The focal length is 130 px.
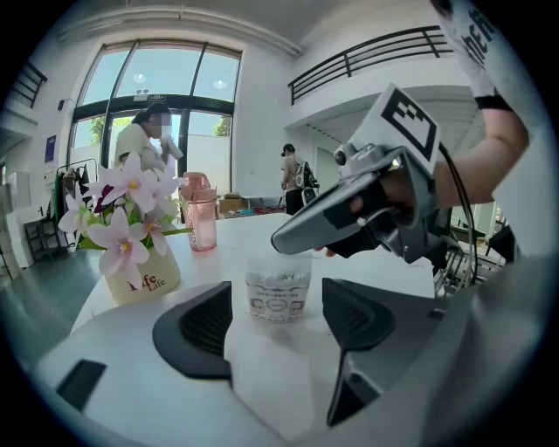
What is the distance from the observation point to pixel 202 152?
2.213 meters

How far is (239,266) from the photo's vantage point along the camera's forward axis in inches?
10.07

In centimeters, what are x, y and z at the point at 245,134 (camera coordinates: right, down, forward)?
(-62.3, -172.8, 235.9)

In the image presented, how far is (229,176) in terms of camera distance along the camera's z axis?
8.554ft

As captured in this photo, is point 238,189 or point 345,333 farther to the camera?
point 238,189

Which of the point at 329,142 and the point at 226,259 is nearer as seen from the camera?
the point at 226,259

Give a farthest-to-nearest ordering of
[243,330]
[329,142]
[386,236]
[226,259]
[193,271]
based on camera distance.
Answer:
1. [329,142]
2. [226,259]
3. [193,271]
4. [243,330]
5. [386,236]

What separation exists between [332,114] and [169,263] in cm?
318.1

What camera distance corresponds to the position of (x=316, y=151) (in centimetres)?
344.5

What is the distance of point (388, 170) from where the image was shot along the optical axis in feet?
0.279

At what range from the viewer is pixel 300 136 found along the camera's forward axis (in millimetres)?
3038

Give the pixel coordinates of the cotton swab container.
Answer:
(279, 292)

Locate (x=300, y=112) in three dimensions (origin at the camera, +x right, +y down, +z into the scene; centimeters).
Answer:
(50.7, -233.6, 238.1)

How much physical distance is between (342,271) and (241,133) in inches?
113.85

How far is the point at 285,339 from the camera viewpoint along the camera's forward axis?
118 mm

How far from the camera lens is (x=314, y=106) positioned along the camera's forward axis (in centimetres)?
208.4

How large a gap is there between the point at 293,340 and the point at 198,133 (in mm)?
3089

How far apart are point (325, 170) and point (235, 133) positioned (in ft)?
9.481
